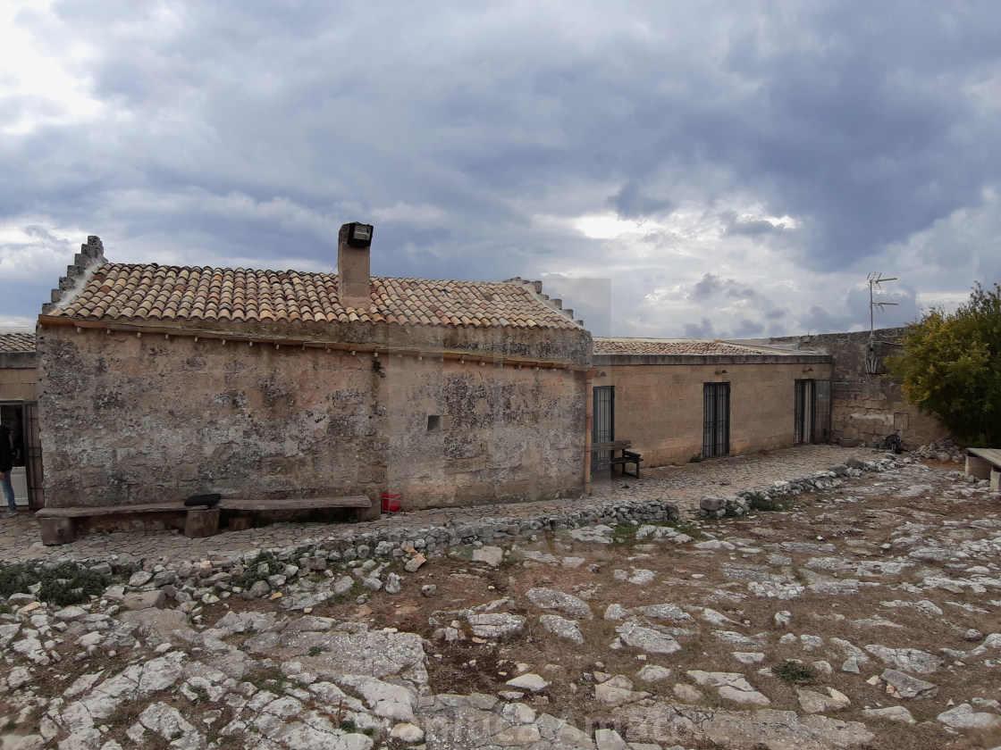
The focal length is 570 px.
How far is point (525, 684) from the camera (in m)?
4.602
